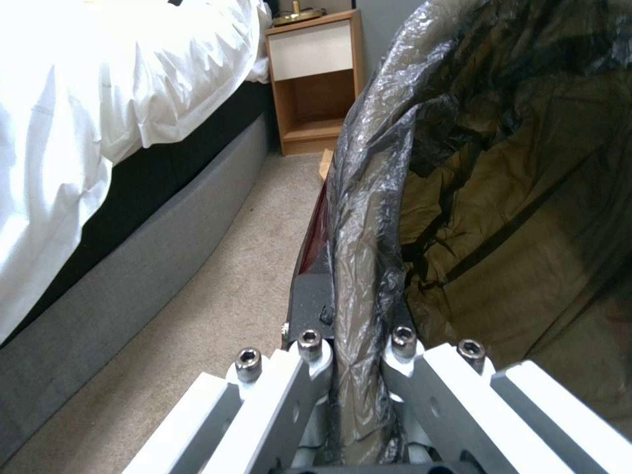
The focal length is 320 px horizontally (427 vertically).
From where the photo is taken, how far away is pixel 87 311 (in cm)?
69.5

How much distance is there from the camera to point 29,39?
0.547m

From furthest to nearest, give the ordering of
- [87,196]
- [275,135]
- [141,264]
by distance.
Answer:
[275,135] > [141,264] > [87,196]

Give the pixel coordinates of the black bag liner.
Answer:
(369, 249)

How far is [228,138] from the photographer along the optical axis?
1.173 m

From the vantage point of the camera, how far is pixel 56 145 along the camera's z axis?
1.731ft

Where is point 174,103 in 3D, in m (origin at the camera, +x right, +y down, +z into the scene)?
(-0.357, -0.260, 0.811)

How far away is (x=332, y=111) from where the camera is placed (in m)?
1.713

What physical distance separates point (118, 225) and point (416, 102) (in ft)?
2.554

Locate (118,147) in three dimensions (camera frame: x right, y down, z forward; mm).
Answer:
(-398, -140, 644)

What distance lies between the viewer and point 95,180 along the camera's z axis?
0.577m

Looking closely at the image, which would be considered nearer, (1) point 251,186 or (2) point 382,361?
(2) point 382,361

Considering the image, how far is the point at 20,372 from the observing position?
604mm

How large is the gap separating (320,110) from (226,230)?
2.756 feet

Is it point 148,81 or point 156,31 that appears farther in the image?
point 156,31

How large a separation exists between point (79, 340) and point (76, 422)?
12.6cm

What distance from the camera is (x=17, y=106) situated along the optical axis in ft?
1.644

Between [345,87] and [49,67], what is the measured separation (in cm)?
131.7
